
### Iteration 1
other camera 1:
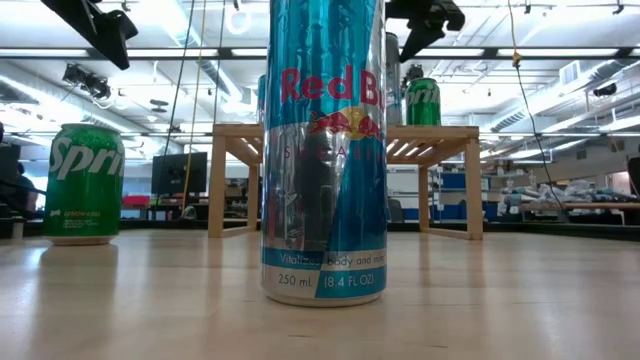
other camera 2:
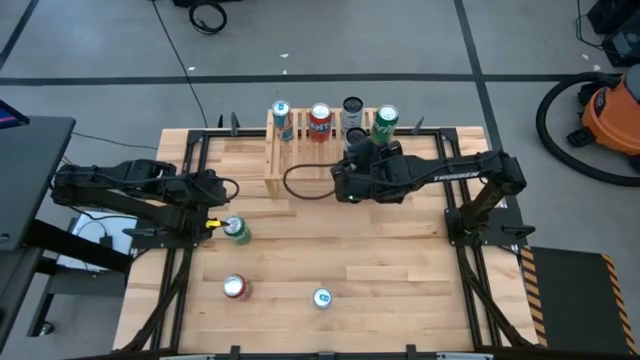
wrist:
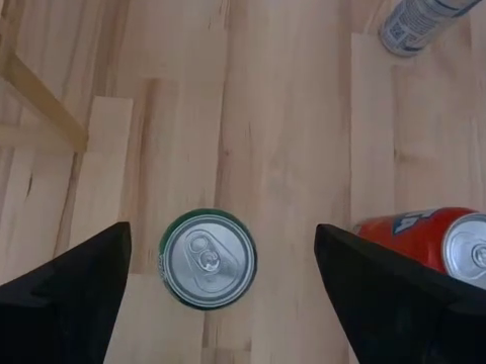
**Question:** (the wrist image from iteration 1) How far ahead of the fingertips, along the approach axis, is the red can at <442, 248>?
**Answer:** 3.4 inches


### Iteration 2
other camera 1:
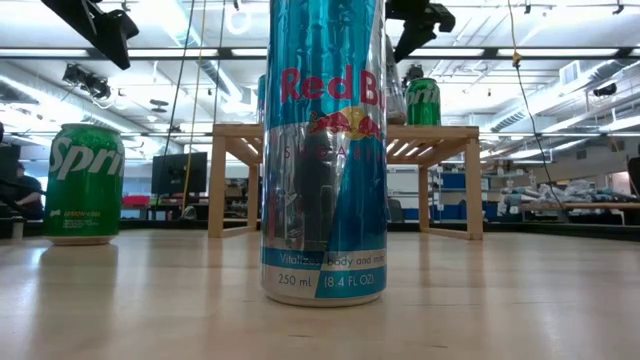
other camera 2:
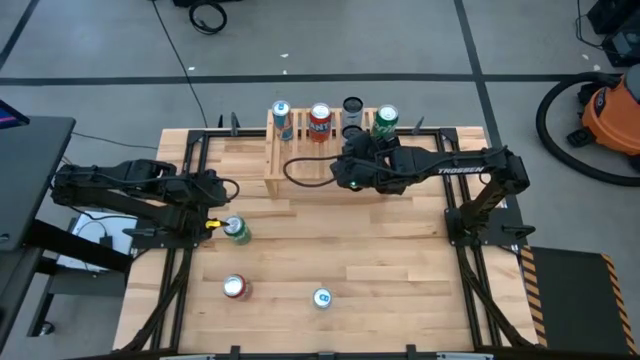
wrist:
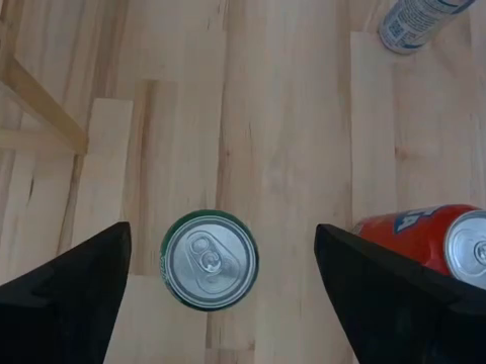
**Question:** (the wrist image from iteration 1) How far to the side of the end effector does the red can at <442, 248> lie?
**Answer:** 5.7 inches to the right

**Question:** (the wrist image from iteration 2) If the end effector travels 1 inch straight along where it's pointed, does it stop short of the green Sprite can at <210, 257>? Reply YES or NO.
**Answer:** YES

